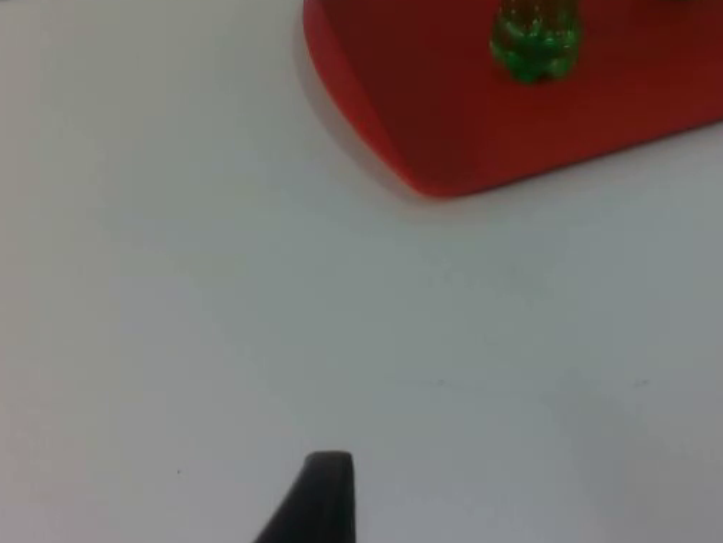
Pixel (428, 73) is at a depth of 0.614 meters.
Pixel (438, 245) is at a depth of 0.519 meters.
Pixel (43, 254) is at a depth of 0.533 meters.
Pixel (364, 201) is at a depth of 0.545 meters.
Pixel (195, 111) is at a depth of 0.609 meters.
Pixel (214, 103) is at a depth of 0.614 meters.
